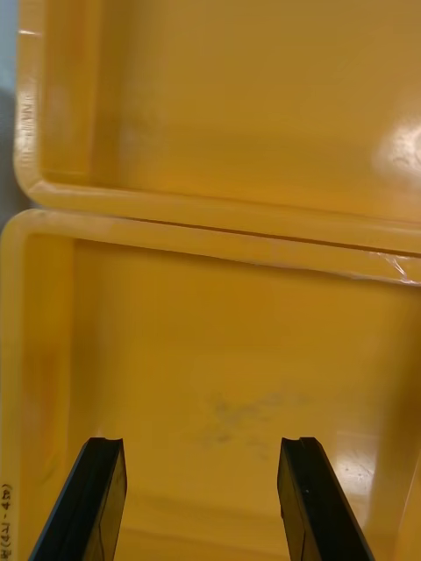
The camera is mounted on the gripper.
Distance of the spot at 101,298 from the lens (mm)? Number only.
280
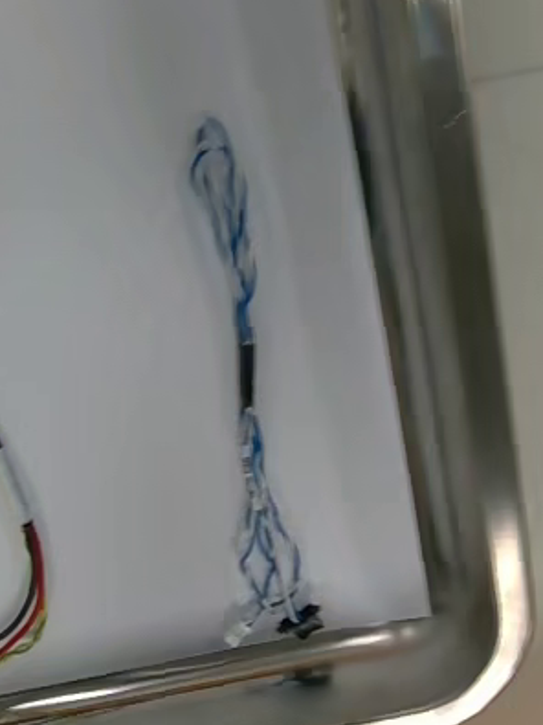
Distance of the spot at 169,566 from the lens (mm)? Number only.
225
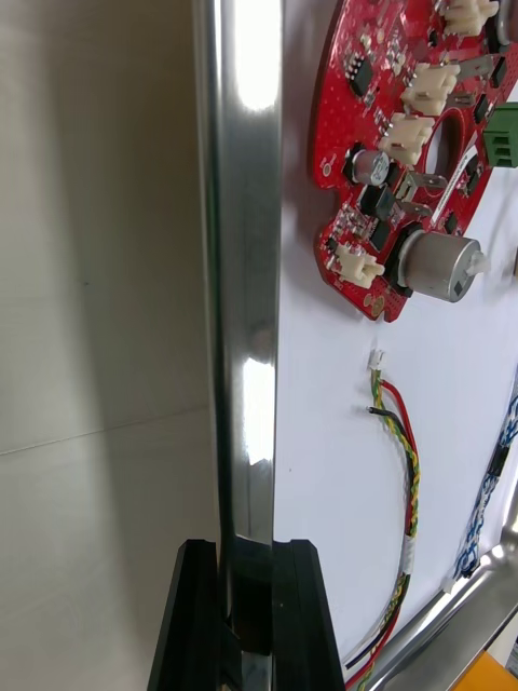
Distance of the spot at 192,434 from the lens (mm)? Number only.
139
